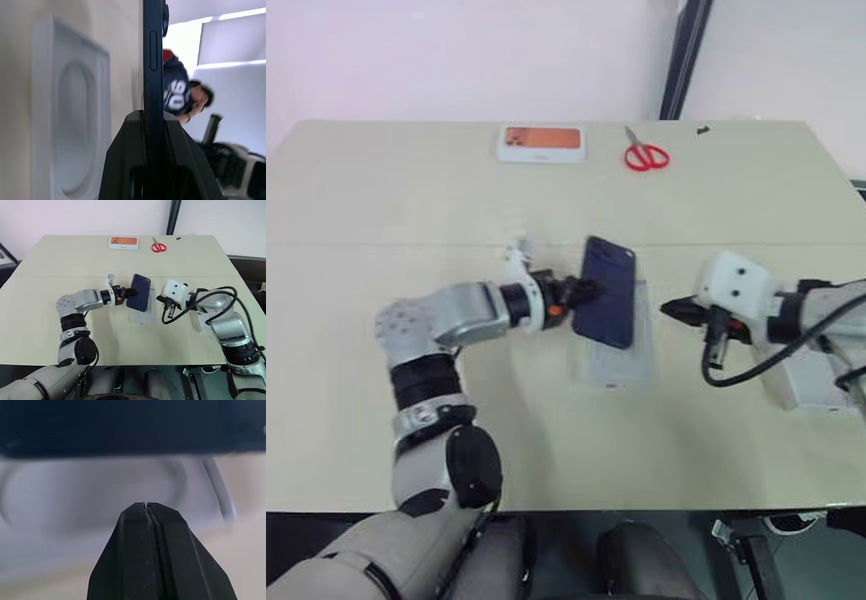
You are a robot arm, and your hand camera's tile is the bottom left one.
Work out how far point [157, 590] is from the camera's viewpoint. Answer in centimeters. 6.1 cm
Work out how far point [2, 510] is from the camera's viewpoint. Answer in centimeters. 17.1 cm
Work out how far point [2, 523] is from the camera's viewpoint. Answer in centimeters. 16.9 cm
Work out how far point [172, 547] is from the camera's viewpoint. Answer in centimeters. 6.7 cm
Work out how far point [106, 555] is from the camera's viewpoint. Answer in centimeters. 7.1 cm
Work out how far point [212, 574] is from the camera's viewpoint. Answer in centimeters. 6.6 cm
